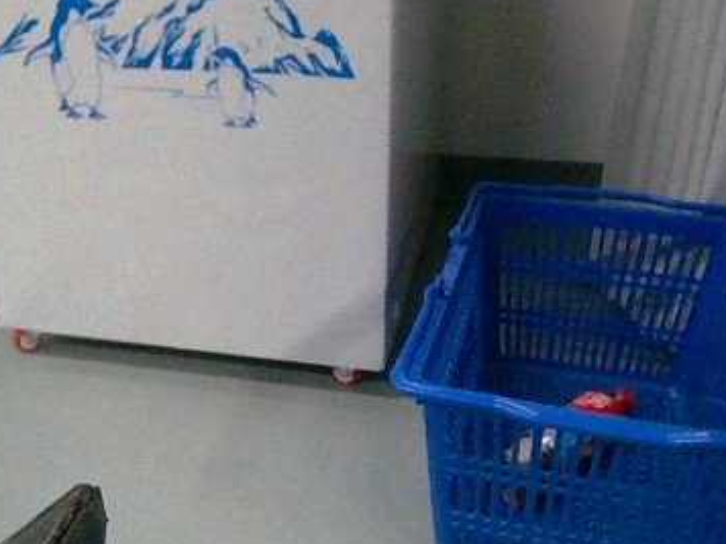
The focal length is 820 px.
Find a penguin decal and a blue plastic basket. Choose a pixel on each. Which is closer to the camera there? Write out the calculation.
Penguin decal: pixel (74, 51), depth ≈ 84.3 cm
Blue plastic basket: pixel (541, 508), depth ≈ 73.5 cm
Depths: 73.5 < 84.3
Answer: blue plastic basket
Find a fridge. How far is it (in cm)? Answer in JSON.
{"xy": [180, 31], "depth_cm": 81.2}
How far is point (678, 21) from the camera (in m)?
1.029
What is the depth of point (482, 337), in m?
1.022
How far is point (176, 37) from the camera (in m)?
0.815
